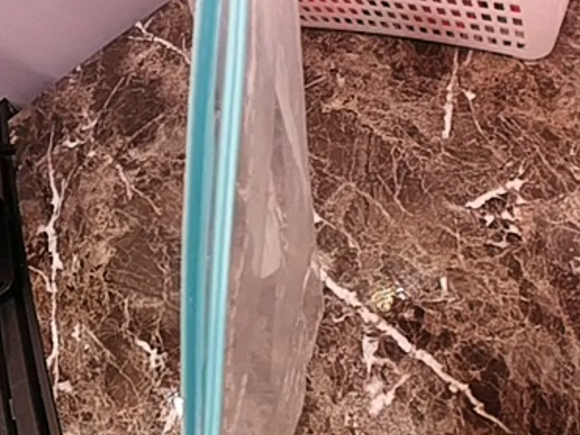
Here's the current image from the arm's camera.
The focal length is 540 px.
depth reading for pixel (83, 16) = 57.2 centimeters.
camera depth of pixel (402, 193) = 33.1 centimeters.
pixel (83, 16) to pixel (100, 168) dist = 24.6 centimeters.
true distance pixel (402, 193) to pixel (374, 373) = 11.4 centimeters.
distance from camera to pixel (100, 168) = 44.4 centimeters.
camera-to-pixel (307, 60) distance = 42.8 centimeters.
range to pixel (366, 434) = 26.0 centimeters.
